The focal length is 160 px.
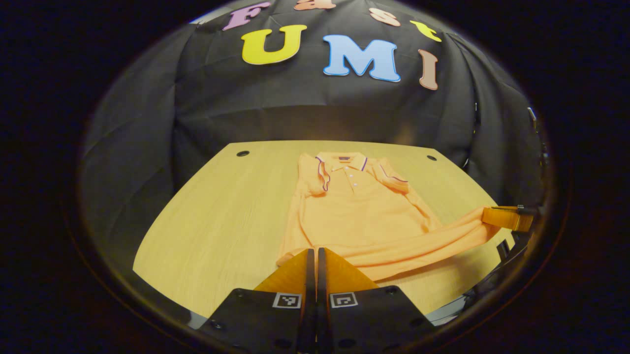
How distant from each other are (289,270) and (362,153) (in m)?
0.610

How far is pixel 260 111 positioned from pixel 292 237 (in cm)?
68.3

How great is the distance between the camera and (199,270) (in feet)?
0.621

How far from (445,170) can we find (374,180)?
1.323 ft

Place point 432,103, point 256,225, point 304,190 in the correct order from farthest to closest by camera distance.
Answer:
1. point 432,103
2. point 304,190
3. point 256,225

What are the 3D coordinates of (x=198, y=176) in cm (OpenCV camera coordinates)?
(-44.3, -2.4, 47.7)

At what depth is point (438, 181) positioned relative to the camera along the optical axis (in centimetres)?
44.0

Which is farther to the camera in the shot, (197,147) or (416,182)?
(197,147)

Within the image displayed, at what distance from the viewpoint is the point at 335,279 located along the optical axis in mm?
89

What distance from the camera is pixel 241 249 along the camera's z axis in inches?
9.96

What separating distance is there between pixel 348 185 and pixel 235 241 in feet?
1.056

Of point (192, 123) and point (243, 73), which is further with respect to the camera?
point (192, 123)

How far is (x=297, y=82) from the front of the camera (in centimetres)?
59.2

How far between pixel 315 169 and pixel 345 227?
234 mm

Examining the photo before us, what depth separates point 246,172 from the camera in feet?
1.631

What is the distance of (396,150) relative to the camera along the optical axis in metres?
0.668

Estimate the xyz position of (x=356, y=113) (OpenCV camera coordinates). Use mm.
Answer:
(194, -366, 665)

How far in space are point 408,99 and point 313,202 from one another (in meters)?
0.760

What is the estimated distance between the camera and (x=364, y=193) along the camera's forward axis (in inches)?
15.32

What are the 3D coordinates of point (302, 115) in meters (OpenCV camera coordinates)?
(-0.060, -0.354, 0.681)

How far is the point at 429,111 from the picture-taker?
0.575 metres

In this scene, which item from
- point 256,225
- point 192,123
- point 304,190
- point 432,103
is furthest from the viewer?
point 192,123

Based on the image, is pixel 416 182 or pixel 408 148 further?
pixel 408 148
